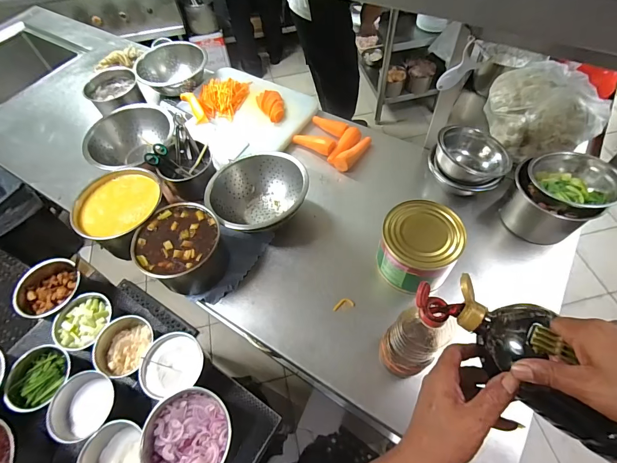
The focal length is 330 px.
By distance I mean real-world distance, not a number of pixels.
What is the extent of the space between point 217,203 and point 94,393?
1.571 feet

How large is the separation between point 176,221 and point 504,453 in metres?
0.72

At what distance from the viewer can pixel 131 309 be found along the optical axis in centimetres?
82.2

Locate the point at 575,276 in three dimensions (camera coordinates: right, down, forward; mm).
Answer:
(1261, 211, 1580)

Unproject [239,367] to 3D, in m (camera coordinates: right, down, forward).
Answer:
(-0.290, 0.574, 1.416)

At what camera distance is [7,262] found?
5.773ft

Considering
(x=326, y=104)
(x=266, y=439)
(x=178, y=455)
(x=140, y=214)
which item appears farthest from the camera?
(x=326, y=104)

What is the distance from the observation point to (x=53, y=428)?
24.25 inches

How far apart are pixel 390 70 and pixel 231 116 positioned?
1.36 m

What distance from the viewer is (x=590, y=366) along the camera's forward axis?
0.28m

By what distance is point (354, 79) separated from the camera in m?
1.62

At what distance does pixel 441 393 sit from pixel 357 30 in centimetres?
164.2

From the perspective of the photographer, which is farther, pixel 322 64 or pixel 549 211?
pixel 322 64

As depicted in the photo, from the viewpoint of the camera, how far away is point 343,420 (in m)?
1.32

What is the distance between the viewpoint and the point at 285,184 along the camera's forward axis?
2.750ft

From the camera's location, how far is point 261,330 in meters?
0.69

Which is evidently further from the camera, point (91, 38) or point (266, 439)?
point (91, 38)

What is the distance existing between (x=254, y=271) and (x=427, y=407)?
0.49 meters

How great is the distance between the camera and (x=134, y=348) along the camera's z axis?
0.73 m

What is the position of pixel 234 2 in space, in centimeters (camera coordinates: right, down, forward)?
(-46.8, -144.8, 212.0)

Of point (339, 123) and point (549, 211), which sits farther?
point (339, 123)

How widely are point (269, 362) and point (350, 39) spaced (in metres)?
1.46

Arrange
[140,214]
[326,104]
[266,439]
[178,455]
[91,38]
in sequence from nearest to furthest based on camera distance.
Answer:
[178,455] → [266,439] → [140,214] → [91,38] → [326,104]
